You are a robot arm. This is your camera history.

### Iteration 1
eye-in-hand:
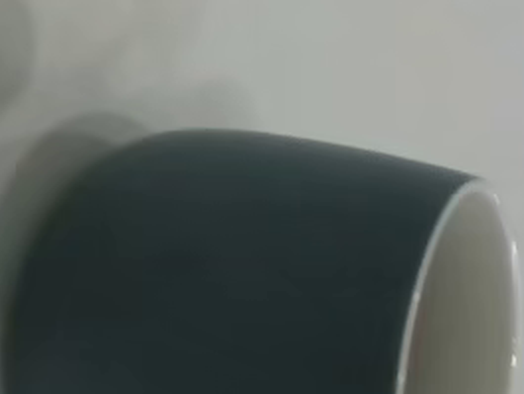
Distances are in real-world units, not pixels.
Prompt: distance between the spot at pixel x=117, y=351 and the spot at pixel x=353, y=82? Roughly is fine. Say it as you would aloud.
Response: Twenty-one centimetres.

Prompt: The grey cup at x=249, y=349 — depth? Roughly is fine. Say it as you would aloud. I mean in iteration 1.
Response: Twenty-three centimetres.

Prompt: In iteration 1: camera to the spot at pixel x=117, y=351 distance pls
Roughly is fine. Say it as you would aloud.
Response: Twenty-four centimetres.


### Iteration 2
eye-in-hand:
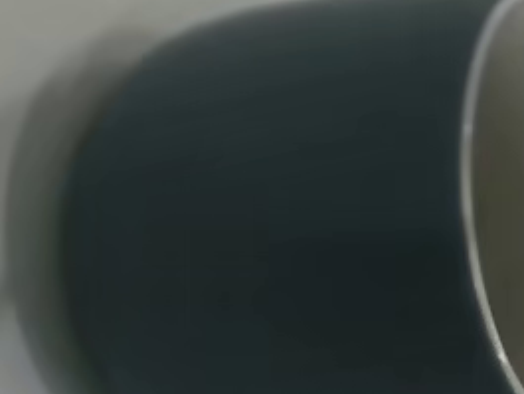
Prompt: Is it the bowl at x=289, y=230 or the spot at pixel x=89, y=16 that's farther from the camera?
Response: The spot at pixel x=89, y=16.

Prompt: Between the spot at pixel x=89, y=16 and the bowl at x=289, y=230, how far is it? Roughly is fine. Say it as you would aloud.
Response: Eight centimetres.

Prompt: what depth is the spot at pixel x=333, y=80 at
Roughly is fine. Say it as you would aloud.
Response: Twenty-one centimetres.

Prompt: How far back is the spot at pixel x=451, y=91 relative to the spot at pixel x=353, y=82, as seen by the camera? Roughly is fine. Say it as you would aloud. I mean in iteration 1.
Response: Ten centimetres.

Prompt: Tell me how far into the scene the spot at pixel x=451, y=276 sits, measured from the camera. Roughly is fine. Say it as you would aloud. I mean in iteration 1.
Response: Twenty-eight centimetres.

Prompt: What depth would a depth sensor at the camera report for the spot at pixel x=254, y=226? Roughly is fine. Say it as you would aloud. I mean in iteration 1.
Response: Twenty-four centimetres.

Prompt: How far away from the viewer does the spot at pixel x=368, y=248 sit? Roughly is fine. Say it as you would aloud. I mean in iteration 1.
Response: Twenty-three centimetres.

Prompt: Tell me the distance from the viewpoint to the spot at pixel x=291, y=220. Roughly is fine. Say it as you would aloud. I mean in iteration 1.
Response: Twenty-four centimetres.

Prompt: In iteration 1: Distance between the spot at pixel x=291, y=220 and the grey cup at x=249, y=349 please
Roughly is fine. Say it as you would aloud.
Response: Three centimetres.

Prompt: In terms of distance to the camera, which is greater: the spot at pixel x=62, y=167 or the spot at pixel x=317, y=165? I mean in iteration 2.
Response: The spot at pixel x=62, y=167.

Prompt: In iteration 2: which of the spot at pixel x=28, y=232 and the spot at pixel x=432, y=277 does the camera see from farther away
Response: The spot at pixel x=28, y=232.

